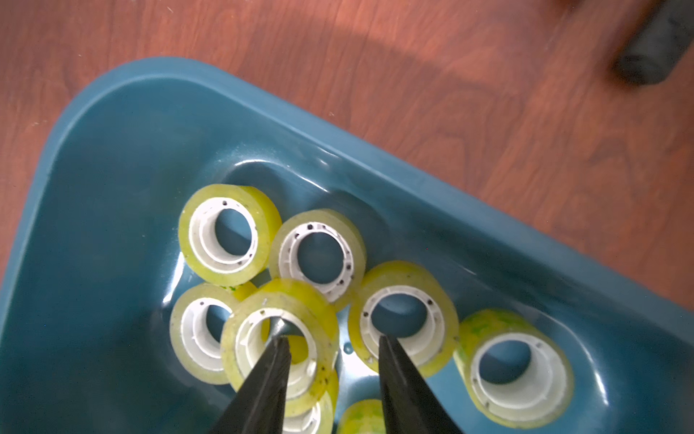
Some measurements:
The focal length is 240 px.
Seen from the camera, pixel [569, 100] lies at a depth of 4.2 inches.
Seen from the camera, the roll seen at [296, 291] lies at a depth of 4.0 inches.
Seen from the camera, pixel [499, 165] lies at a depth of 4.5 inches.
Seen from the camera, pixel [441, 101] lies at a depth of 4.5 inches.
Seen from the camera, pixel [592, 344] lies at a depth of 4.2 inches.
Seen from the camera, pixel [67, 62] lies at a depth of 5.8 inches.
